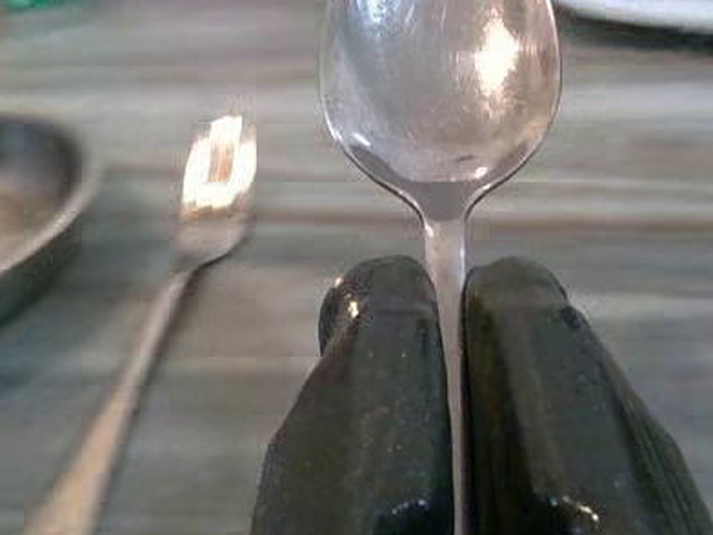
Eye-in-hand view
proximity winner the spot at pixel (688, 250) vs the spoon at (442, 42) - the spoon at (442, 42)
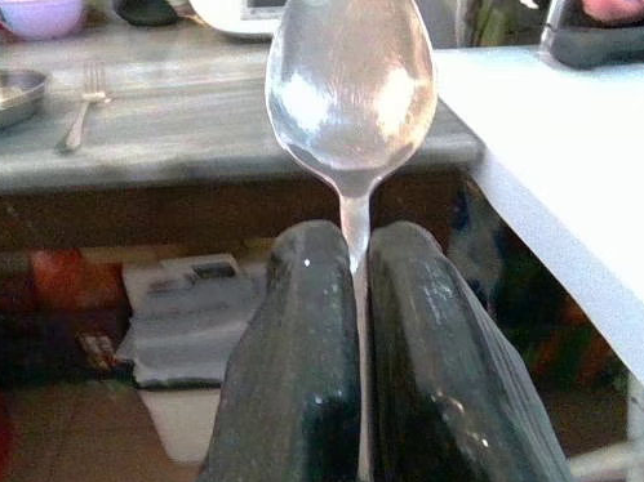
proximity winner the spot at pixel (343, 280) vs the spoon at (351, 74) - the spot at pixel (343, 280)
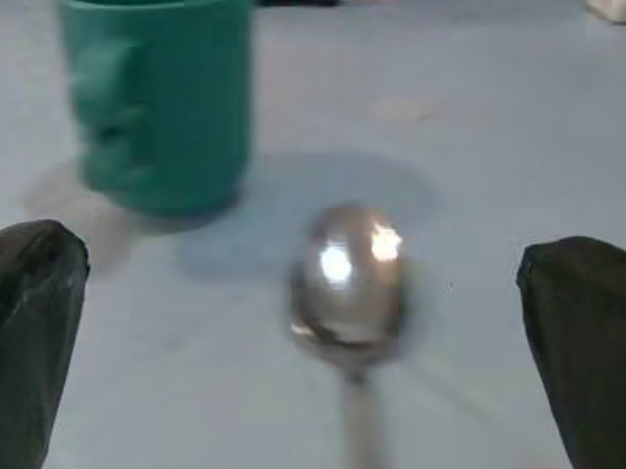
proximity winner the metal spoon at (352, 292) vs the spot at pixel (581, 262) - the spot at pixel (581, 262)
